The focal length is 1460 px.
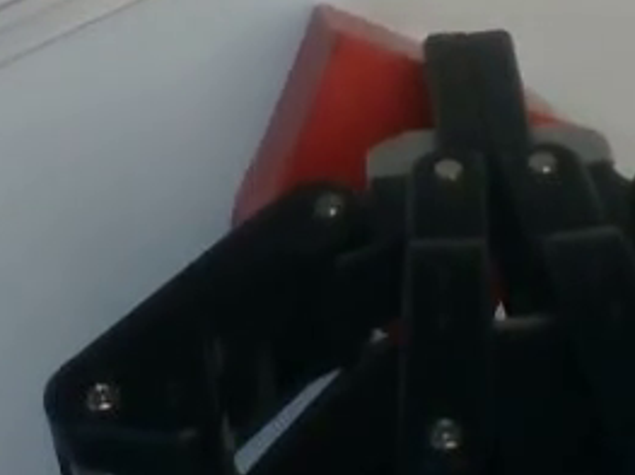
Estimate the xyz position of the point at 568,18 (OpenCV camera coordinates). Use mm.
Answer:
(52, -45, 308)

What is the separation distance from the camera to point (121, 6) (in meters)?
0.301

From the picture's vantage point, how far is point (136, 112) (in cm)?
30.8

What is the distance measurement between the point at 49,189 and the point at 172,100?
3.3cm

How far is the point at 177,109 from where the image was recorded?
1.013 feet

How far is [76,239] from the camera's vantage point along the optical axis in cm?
31.6

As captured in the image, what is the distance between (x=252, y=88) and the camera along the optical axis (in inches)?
12.15

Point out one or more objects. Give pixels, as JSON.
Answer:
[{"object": "cube", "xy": [307, 116]}]

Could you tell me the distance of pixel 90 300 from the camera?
0.321m

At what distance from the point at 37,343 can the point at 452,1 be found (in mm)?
116

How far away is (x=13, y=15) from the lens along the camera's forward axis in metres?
0.301

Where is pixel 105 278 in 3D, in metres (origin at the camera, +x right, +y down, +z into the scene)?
(-0.046, 0.009, 0.319)

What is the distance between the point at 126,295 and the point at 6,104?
0.159ft

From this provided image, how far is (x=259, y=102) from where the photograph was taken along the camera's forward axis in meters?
0.310
